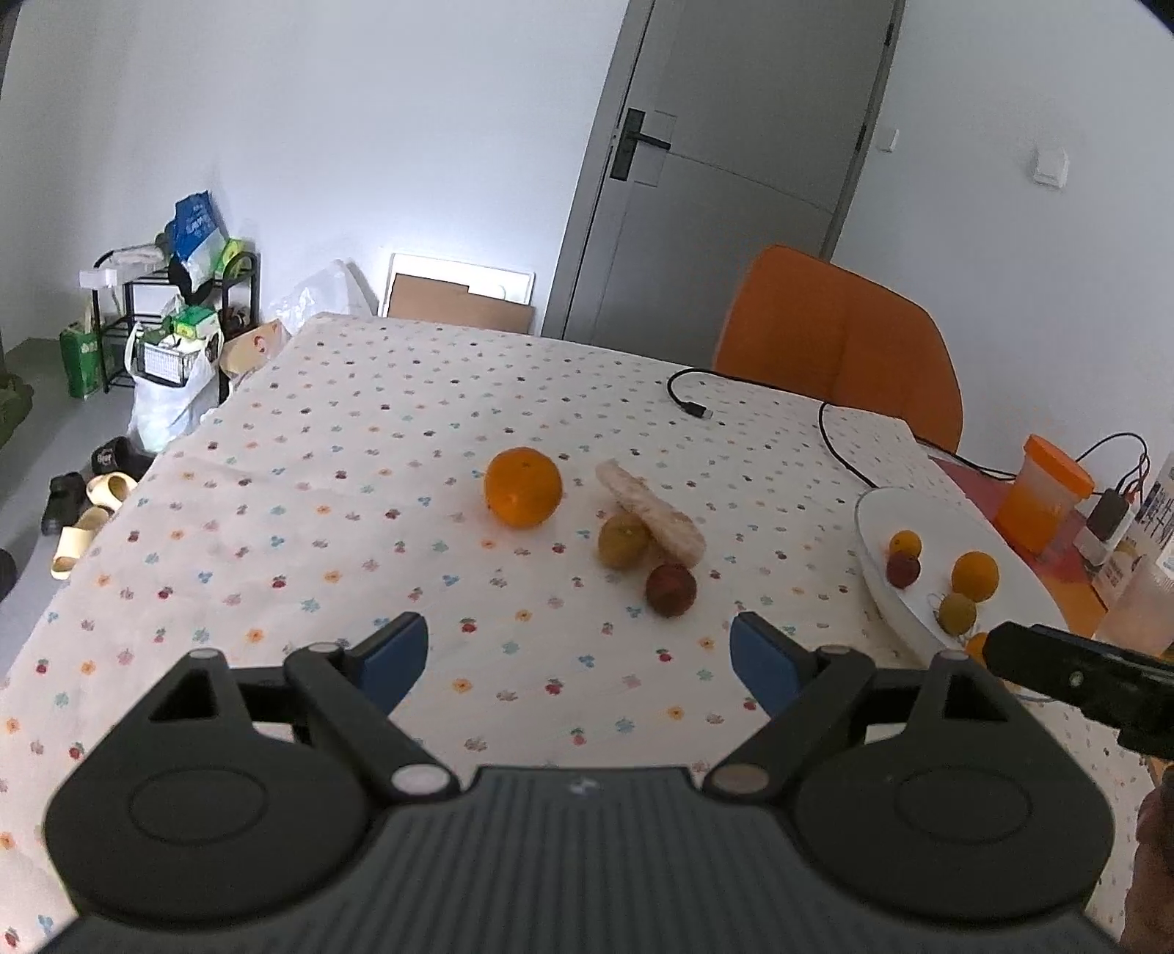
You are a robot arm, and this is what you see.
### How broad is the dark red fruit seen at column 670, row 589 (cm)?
My estimate is 2.6 centimetres.

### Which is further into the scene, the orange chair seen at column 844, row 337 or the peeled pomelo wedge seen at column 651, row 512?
the orange chair

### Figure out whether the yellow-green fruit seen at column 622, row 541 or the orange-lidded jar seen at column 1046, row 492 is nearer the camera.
It's the yellow-green fruit.

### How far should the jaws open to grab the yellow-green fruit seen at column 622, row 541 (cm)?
Close to 2.5 centimetres.

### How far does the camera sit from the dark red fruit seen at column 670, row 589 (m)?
It's roughly 0.259 metres from the lens.

